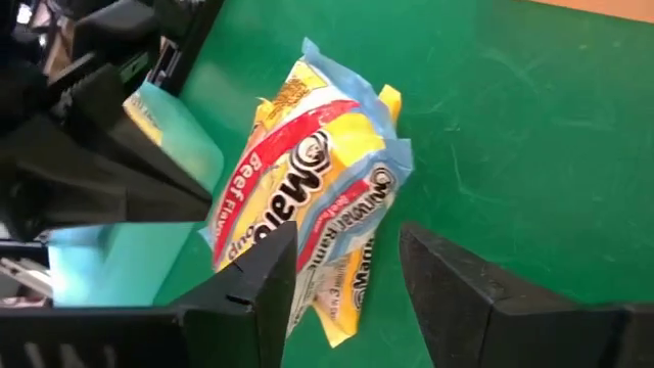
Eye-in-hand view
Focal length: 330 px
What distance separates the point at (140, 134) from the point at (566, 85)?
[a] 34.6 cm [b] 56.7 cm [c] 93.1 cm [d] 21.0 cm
d
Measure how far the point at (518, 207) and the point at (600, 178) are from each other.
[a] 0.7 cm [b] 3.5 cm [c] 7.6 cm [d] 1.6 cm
b
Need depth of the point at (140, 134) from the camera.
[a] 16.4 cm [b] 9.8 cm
a
